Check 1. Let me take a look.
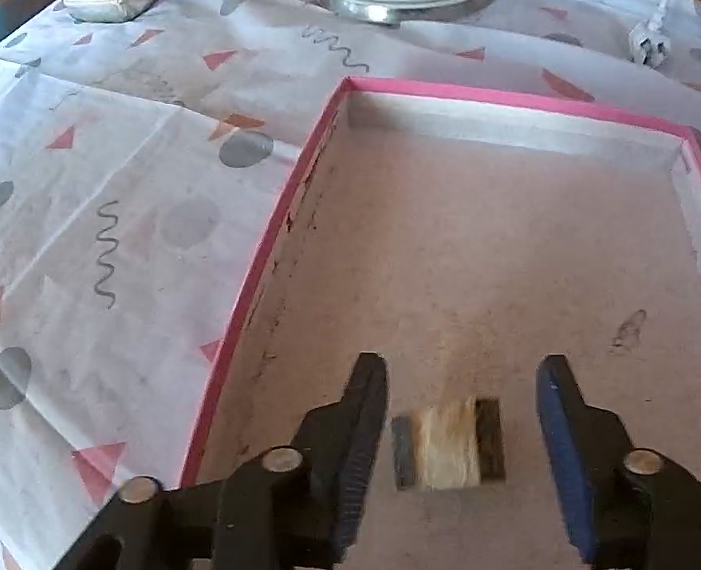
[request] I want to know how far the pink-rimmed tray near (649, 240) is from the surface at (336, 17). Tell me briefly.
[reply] Around 27.1 cm.
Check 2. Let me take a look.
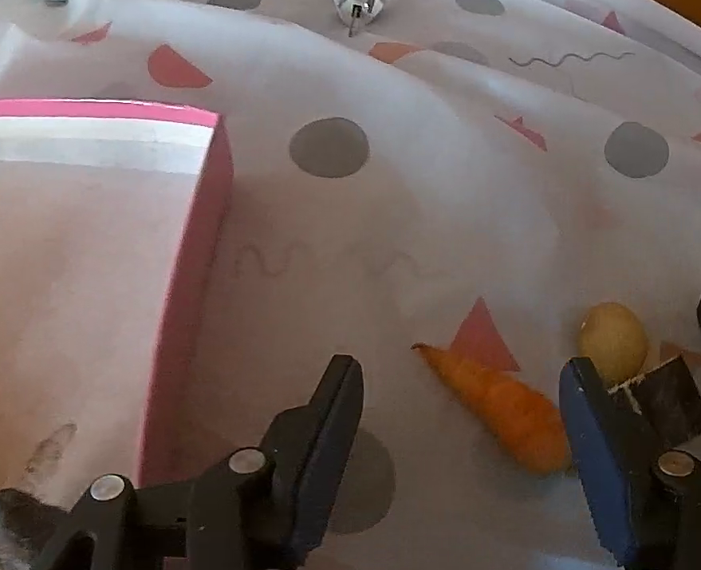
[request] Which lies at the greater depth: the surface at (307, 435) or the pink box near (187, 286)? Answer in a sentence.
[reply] The pink box near (187, 286) sits farther back.
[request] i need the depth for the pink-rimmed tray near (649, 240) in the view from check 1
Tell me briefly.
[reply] Approximately 19.3 cm.
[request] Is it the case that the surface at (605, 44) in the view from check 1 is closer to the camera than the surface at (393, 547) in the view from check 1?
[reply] no
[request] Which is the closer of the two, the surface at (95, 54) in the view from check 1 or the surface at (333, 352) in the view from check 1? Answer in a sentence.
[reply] The surface at (333, 352) in the view from check 1 is in front.
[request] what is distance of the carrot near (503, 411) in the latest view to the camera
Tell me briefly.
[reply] 13.2 cm, roughly.
